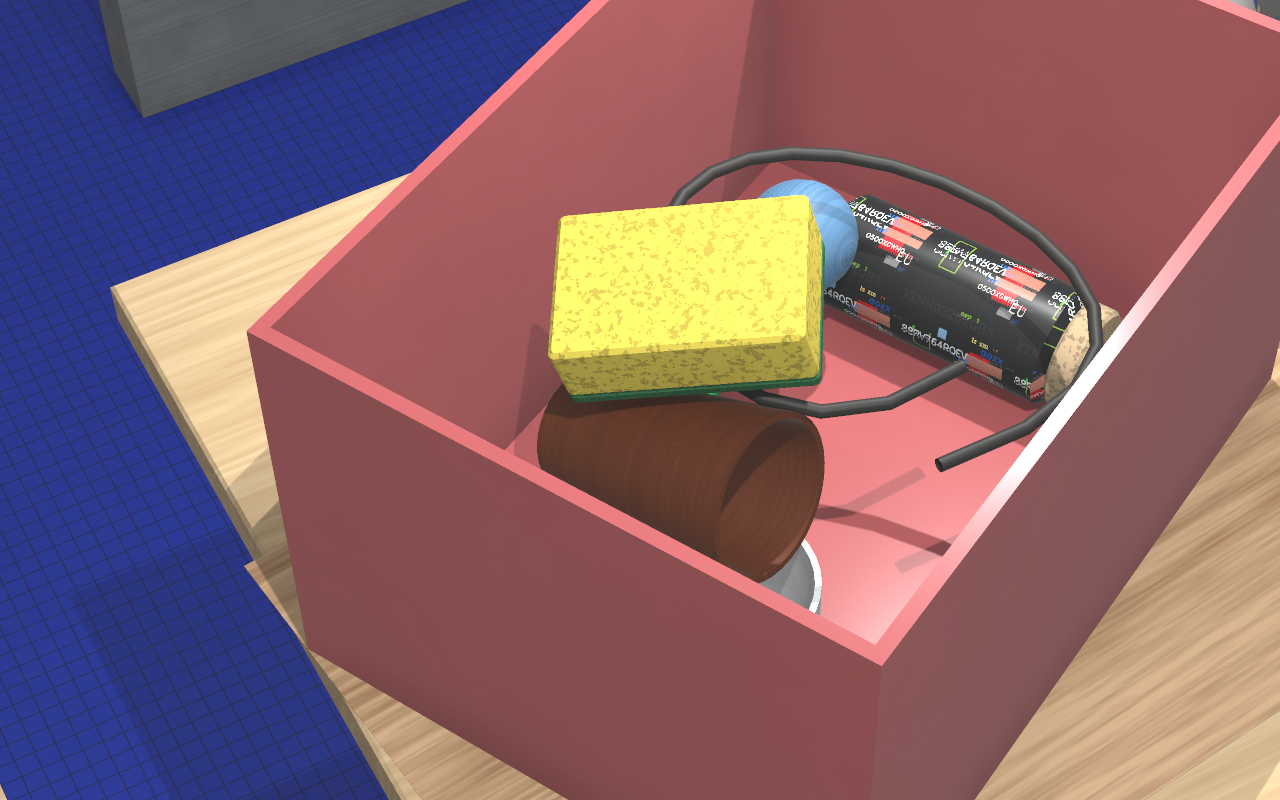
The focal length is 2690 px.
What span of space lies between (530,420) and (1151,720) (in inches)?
13.35

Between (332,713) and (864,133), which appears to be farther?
(332,713)

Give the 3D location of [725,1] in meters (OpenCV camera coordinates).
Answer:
(0.042, -0.196, 1.325)

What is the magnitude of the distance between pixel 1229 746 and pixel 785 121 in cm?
42.2

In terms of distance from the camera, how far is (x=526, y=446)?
133.1 centimetres

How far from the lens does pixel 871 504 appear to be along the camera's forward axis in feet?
4.273

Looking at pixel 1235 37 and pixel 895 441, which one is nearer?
pixel 1235 37

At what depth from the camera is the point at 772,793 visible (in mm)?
1086

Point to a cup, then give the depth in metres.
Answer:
(691,470), 1.124 metres

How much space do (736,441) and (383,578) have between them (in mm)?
169

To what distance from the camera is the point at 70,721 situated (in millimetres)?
2206

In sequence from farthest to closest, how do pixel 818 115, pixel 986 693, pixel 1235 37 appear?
pixel 818 115 > pixel 1235 37 > pixel 986 693

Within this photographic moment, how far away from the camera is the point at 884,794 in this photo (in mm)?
1057

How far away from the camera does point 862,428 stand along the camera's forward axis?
4.378 feet

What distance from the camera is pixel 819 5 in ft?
4.461

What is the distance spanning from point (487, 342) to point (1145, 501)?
0.314 meters

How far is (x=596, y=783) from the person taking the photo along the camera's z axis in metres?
1.172

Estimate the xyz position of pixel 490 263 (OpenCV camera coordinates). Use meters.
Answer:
(-0.068, -0.063, 1.232)
